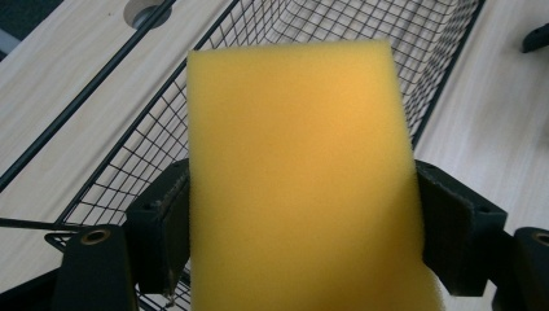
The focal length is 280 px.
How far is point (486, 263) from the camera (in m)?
0.067
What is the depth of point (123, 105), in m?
0.253
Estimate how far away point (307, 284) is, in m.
0.076
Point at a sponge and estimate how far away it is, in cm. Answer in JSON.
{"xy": [301, 175], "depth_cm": 8.1}
